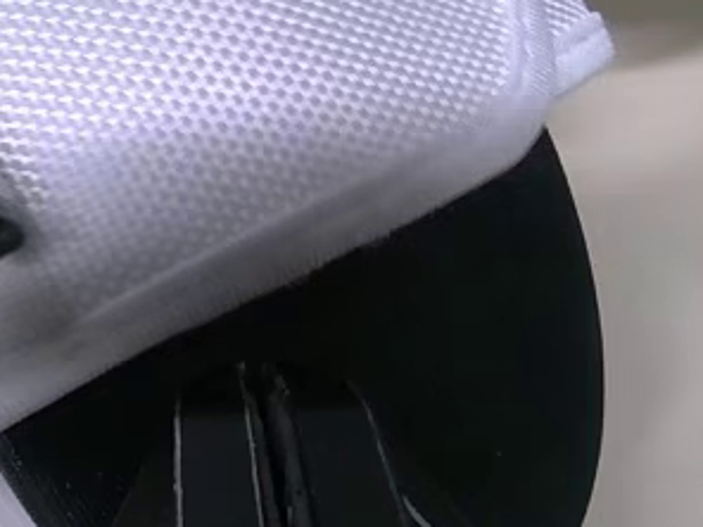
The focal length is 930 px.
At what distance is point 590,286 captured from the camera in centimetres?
13.6

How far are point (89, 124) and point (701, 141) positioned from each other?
12.6cm

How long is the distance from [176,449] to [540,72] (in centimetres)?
5.5

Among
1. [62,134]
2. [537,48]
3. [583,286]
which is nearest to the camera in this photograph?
[62,134]

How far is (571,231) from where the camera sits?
0.449 feet

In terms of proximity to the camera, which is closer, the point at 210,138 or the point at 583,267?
the point at 210,138

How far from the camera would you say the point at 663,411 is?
0.467 ft

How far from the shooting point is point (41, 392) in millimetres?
85

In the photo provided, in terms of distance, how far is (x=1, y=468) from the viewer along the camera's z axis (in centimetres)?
10.1

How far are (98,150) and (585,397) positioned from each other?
78mm

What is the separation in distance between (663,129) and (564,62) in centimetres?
7.1

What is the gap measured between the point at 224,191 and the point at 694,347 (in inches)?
3.72

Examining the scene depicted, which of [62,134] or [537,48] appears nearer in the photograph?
[62,134]

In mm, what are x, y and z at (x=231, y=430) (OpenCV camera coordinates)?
(-11, 15, 80)

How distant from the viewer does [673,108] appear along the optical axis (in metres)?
0.177

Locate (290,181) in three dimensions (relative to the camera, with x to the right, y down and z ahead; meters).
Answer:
(-0.006, -0.007, 0.085)

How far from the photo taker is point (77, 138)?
0.081 meters

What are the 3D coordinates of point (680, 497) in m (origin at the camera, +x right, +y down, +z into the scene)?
(0.045, 0.033, 0.136)

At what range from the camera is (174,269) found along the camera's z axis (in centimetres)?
8.2

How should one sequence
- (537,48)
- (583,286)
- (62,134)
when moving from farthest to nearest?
(583,286), (537,48), (62,134)

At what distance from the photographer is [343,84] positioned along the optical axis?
8.9cm

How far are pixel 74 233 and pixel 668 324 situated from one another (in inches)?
4.02

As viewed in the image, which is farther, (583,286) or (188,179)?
(583,286)
